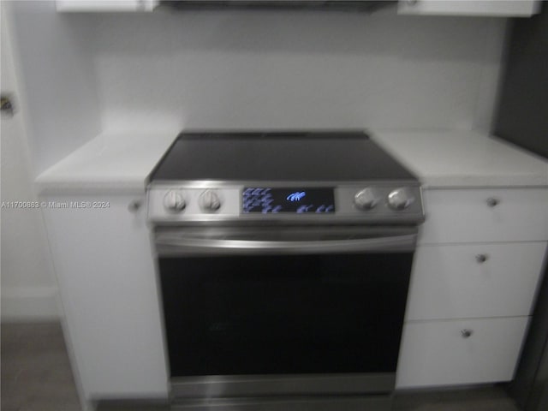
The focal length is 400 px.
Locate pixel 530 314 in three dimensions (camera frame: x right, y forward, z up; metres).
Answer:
(0.89, 1.41, -0.38)

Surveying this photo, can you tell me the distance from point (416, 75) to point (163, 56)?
3.34ft

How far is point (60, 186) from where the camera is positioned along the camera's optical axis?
113 cm

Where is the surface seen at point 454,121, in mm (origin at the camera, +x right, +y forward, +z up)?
(768, 1725, 360)

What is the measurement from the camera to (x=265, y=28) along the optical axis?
156 centimetres

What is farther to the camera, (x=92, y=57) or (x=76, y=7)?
(x=92, y=57)

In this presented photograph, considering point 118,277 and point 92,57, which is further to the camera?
point 92,57

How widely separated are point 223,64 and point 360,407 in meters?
1.36

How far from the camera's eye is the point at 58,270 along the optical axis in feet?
4.08

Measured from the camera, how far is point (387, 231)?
1152 mm

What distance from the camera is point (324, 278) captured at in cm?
118

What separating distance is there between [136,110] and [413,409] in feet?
5.19

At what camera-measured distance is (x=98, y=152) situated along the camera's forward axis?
4.47 feet

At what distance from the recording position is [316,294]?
1203 mm

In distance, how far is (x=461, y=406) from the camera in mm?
1529

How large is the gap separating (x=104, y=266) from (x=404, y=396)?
3.99ft

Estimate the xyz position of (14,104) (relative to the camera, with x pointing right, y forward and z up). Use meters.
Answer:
(-0.71, 1.11, 0.28)

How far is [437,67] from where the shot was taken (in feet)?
5.41

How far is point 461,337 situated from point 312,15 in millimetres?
1303

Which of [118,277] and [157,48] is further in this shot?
[157,48]

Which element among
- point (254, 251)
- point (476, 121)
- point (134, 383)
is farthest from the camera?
point (476, 121)

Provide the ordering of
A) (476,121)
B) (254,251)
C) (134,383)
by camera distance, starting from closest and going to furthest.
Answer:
1. (254,251)
2. (134,383)
3. (476,121)

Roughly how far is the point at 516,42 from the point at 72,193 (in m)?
1.66
